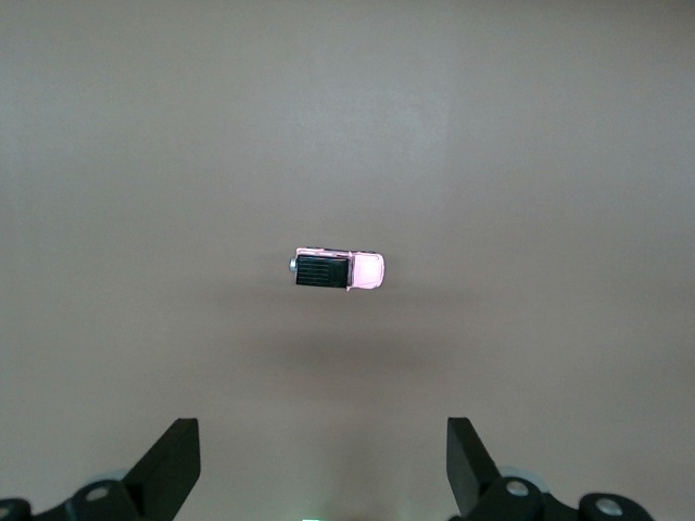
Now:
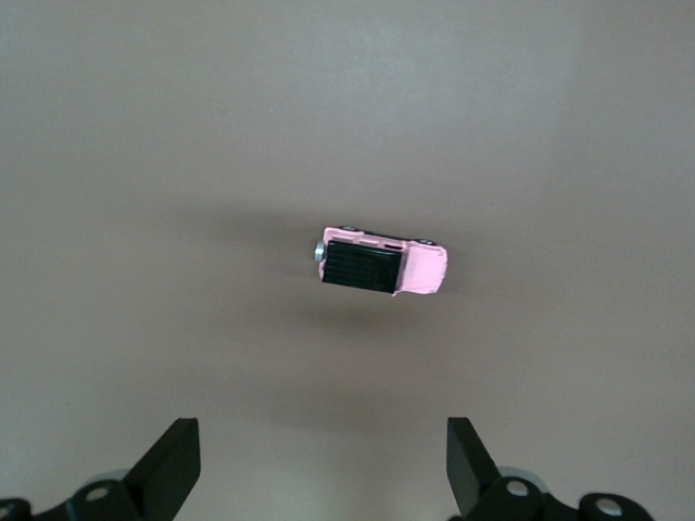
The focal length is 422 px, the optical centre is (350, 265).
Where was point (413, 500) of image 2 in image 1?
[386, 459]
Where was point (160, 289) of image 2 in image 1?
[183, 303]
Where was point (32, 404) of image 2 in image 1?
[91, 402]
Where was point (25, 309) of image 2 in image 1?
[87, 327]
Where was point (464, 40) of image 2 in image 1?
[376, 116]
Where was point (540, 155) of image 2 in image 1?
[438, 185]
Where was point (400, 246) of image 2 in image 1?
[347, 255]
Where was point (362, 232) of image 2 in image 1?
[322, 249]
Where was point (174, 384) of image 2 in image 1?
[196, 377]
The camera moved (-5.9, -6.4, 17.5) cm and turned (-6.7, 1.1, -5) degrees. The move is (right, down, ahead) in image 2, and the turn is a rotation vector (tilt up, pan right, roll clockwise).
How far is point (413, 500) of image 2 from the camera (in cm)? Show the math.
In image 1: (386, 459)
Lens distortion: small
With the camera's turn undone = (386, 459) rotated by (6.7, -1.1, 5) degrees = (362, 404)
Parallax in y = 404 − 500 = -96 px
Pixels from centre = 404 − 265 = 139 px
Depth = (focal length × move down − pixels from centre × move ahead) ÷ parallax = (422 × (-6.4) − 139 × 17.5) ÷ (-96) = (-2700.8 − 2432.5) ÷ (-96) = -5133.3 ÷ (-96) = 53.5 cm
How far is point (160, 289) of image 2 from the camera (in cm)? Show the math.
In image 1: (183, 303)
Lens distortion: small
With the camera's turn undone = (183, 303) rotated by (6.7, -1.1, 5) degrees = (173, 239)
Parallax in y = 239 − 289 = -50 px
Pixels from centre = 239 − 265 = -26 px
Depth = (focal length × move down − pixels from centre × move ahead) ÷ parallax = (422 × (-6.4) − (-26) × 17.5) ÷ (-50) = (-2700.8 − (-455)) ÷ (-50) = -2245.8 ÷ (-50) = 44.9 cm
